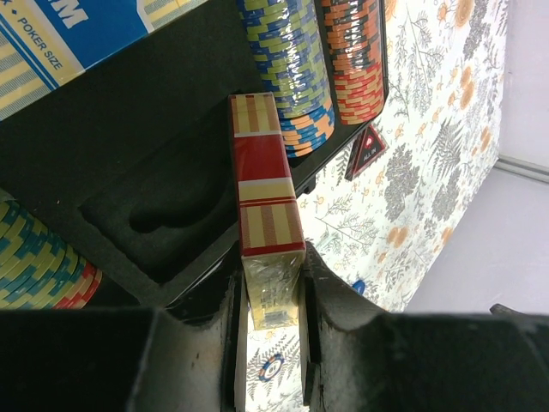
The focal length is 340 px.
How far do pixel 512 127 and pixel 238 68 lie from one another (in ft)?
2.447

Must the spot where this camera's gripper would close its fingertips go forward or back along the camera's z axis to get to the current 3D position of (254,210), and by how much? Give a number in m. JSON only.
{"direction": "back", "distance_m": 0.028}

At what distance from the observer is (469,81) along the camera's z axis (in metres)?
0.489

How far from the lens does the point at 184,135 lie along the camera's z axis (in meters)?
0.155

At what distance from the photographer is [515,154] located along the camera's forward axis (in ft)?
2.518

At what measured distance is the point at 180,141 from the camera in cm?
15.7

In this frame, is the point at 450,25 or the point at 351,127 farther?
the point at 450,25

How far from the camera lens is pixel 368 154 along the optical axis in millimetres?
358

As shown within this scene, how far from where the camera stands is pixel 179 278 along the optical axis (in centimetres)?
18.5

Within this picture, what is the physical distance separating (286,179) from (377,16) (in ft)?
0.407

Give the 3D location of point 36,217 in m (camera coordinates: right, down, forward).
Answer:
(-0.090, 0.004, 0.123)

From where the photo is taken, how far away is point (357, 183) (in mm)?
382

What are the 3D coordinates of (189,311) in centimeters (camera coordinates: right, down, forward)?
(-2.0, 2.3, 7.5)

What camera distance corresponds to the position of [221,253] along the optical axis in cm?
19.7

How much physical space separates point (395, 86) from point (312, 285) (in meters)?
0.321

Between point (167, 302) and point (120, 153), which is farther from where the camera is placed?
point (167, 302)

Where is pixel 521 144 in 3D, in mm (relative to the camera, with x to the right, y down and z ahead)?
(528, -136, 727)

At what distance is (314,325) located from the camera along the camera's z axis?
9.3 cm

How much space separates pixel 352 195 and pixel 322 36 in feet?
0.742

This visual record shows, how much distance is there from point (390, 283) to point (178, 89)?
1.854 feet

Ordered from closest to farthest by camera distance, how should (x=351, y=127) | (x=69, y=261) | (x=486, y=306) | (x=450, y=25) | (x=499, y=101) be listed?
(x=69, y=261), (x=351, y=127), (x=450, y=25), (x=499, y=101), (x=486, y=306)

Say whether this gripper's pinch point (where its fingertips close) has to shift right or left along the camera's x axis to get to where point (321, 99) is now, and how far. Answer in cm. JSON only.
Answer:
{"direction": "right", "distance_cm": 2.4}

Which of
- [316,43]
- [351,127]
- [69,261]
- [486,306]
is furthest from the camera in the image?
[486,306]

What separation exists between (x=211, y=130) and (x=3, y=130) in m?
0.083

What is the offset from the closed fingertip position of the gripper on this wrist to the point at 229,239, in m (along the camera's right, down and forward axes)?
(-0.027, 0.000, 0.049)

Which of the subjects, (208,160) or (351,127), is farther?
(351,127)

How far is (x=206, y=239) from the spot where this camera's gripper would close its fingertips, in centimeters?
5.9
